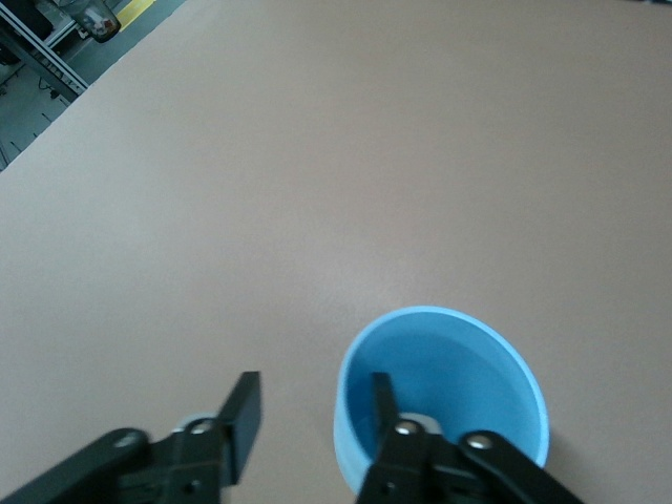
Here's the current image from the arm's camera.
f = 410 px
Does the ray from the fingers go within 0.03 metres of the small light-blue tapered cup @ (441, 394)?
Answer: no
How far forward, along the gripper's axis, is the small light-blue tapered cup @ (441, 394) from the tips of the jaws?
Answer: 0.032 metres
